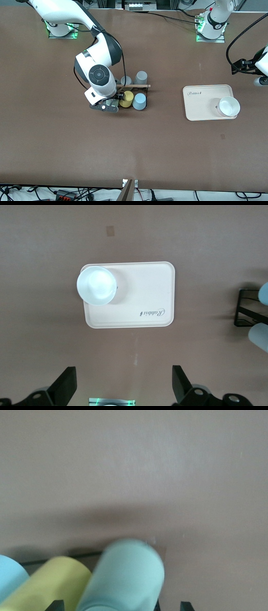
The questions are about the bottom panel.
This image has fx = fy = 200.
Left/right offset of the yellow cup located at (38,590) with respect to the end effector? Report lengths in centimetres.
7.6 left
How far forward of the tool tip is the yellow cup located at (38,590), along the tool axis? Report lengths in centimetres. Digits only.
1.1
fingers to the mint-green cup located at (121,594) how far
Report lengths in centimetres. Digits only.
1.2
